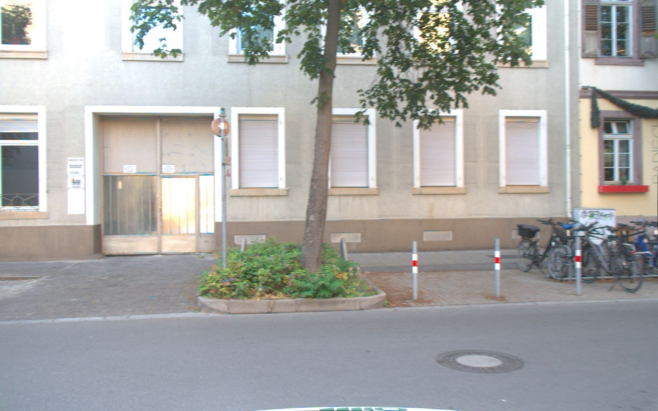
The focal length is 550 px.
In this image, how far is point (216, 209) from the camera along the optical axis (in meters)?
15.3

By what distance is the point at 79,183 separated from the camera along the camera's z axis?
14.4 metres

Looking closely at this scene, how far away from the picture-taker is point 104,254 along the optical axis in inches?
591

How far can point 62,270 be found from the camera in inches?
507

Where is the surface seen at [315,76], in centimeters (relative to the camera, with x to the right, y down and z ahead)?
(-30, -194, 892)

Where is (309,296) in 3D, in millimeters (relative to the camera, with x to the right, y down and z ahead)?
(-390, 1402, 8607)

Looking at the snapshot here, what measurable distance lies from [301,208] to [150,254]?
4.41 metres

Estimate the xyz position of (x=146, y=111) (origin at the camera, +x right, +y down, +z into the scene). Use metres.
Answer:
(-4.95, -2.29, 14.60)

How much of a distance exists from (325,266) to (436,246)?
7.14m

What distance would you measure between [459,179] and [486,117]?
1878 millimetres

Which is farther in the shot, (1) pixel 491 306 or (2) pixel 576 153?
(2) pixel 576 153

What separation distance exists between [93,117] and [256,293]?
8546mm

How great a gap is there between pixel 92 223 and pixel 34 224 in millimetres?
1411

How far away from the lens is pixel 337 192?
49.9 ft

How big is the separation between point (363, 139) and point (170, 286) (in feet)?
23.0

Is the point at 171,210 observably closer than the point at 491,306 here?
No

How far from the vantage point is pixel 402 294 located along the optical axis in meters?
9.53

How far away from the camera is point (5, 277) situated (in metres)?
12.0

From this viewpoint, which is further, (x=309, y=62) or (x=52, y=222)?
(x=52, y=222)

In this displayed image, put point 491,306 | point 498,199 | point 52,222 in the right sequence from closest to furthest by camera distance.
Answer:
point 491,306
point 52,222
point 498,199

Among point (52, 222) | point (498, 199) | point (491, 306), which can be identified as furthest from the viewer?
point (498, 199)

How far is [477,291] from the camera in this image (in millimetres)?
9828

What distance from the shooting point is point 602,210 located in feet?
51.9
